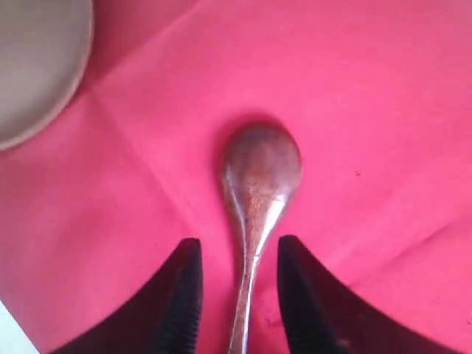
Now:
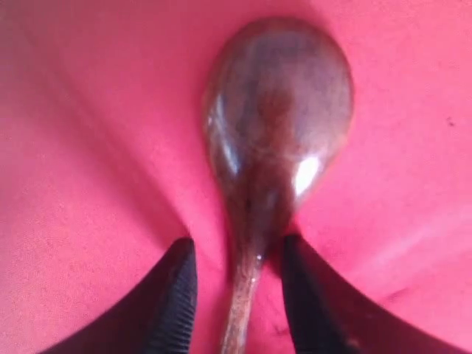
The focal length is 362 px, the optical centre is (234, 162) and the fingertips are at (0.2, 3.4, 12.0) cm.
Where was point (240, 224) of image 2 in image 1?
[241, 233]
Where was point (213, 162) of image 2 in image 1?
[225, 196]
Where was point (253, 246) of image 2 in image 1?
[250, 249]
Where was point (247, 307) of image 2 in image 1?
[248, 301]
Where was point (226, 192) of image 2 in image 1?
[234, 216]
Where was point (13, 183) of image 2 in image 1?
[101, 208]
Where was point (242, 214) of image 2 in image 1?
[243, 227]
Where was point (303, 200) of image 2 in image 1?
[278, 219]
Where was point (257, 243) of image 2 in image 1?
[252, 246]
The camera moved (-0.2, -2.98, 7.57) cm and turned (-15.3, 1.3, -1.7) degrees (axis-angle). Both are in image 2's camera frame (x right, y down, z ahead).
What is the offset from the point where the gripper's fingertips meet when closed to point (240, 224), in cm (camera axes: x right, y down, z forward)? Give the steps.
Same point in image 1: (241, 233)
Lens distortion: small
Corrected for the turn = (241, 233) rotated by (15.3, -1.3, 1.7) degrees = (232, 135)
Shift in y = 135 - 224 = -89 px
Pixels from centre = 135 - 162 = -27 px
Depth = (focal length × move down - pixels from centre × move ahead) / shift = (362 × (-2.98) - (-27) × 7.57) / (-89) = (-1078.76 - (-204.39)) / (-89) = -874.37 / (-89) = 9.8 cm
Right of the camera = (x - centre x) × depth / focal length = (240 - 234) × 9.8 / 362 = 0.2 cm
Down from the camera = (y - centre y) × depth / focal length = (224 - 162) × 9.8 / 362 = 1.7 cm
From the fingertips = (right, down, depth) - fingertips = (0.2, 1.7, 9.8) - (0.2, 3.4, 12.0) = (0.0, -1.7, -2.2) cm
Would closing now pinch that exact spot? no
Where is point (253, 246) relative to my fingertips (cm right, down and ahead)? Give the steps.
Same point in image 1: (250, 249)
Lens distortion: small
Corrected for the turn = (250, 249) rotated by (15.3, -1.3, 1.7) degrees = (240, 151)
Shift in y = 151 - 246 = -95 px
Pixels from centre = 151 - 162 = -11 px
Depth = (focal length × move down - pixels from centre × move ahead) / shift = (362 × (-2.98) - (-11) × 7.57) / (-95) = (-1078.76 - (-83.27)) / (-95) = -995.49 / (-95) = 10.5 cm
Right of the camera = (x - centre x) × depth / focal length = (253 - 234) × 10.5 / 362 = 0.6 cm
Down from the camera = (y - centre y) × depth / focal length = (246 - 162) × 10.5 / 362 = 2.4 cm
From the fingertips = (right, down, depth) - fingertips = (0.6, 2.4, 10.5) - (0.2, 3.4, 12.0) = (0.4, -1.0, -1.5) cm
Would closing now pinch that exact spot? maybe
